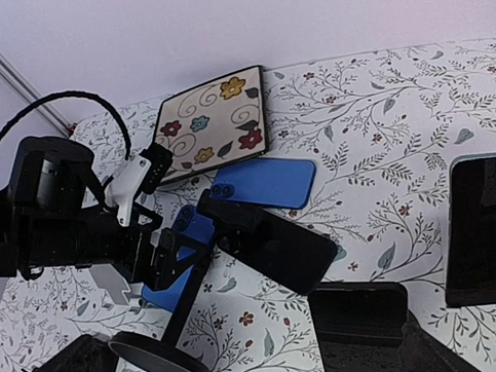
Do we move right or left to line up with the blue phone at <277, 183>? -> Right.
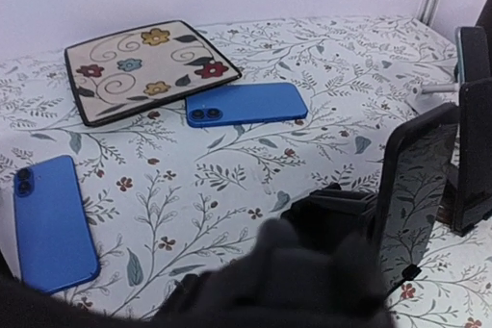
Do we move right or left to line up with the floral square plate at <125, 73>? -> Left.
